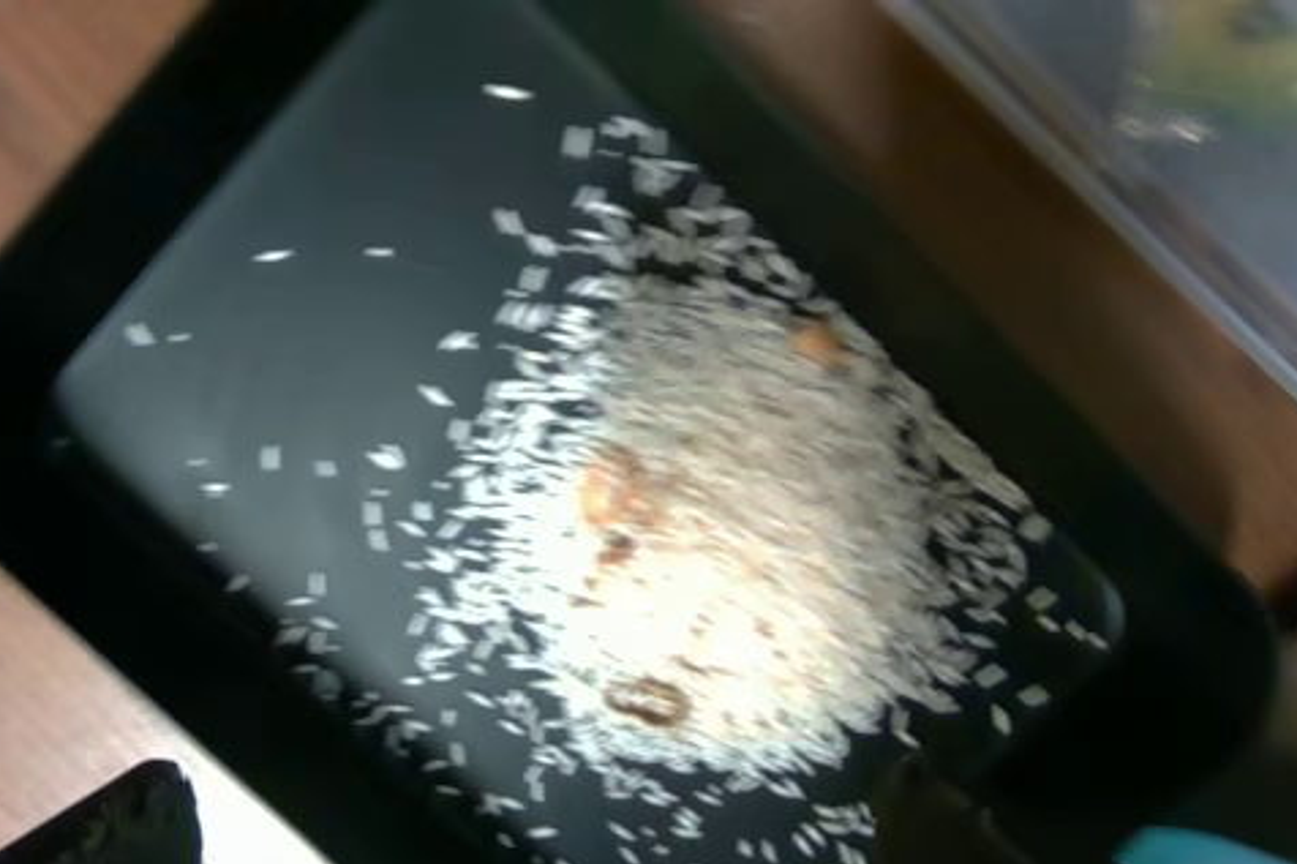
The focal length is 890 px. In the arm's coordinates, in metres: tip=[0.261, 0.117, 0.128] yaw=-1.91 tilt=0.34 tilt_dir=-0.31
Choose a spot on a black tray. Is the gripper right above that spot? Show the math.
Black tray: at (77, 505)
Going straight down, the gripper lands at: (531, 560)
Offset right in the image ~ -0.118 m
Offset up in the image ~ 0.012 m
Image right, in the arm's axes = (cos(yaw), sin(yaw)) = (cos(-1.91), sin(-1.91)) = (-0.333, -0.943)
Image up, in the arm's axes = (-sin(yaw), cos(yaw)) = (0.943, -0.333)
Move = offset right * image right + offset up * image up = -0.118 * (-0.333, -0.943) + 0.012 * (0.943, -0.333) = (0.051, 0.107) m
Goal = tip + move = (0.261, 0.117) + (0.051, 0.107) = (0.312, 0.224) m
Distance to move = sqrt(0.051**2 + 0.107**2) = 0.119 m
Lined up (within 0.02 m)? 0.119 >= 0.02, so no
